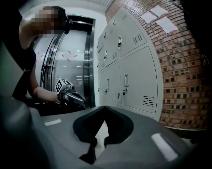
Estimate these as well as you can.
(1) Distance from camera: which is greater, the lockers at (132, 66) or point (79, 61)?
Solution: point (79, 61)
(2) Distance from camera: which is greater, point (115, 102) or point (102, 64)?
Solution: point (102, 64)
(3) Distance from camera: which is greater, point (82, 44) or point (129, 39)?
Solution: point (82, 44)
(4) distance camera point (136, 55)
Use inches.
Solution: 11.9 inches
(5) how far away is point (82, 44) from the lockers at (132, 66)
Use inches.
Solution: 54.4 inches
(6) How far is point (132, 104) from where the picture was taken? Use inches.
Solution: 13.6 inches
